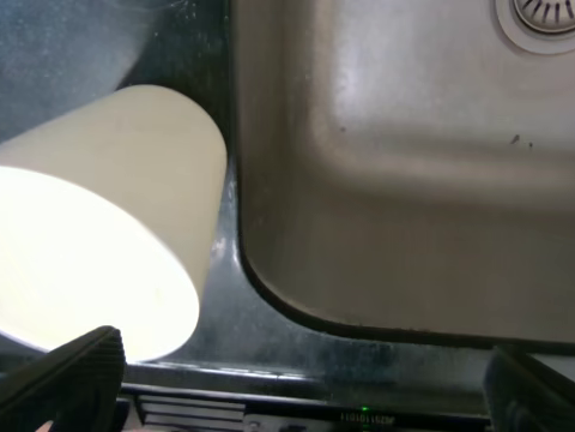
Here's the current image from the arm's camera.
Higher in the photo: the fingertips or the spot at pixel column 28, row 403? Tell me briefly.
In the photo, the fingertips appear higher than the spot at pixel column 28, row 403.
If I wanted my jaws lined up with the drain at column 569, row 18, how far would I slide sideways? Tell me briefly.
179 millimeters right, more or less.
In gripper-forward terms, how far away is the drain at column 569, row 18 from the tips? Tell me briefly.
Roughly 271 millimeters ahead of the tips.
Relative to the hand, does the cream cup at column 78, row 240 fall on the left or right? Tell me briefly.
Confirmed: left.
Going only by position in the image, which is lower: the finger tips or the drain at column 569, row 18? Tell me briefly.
The finger tips are lower in the image.
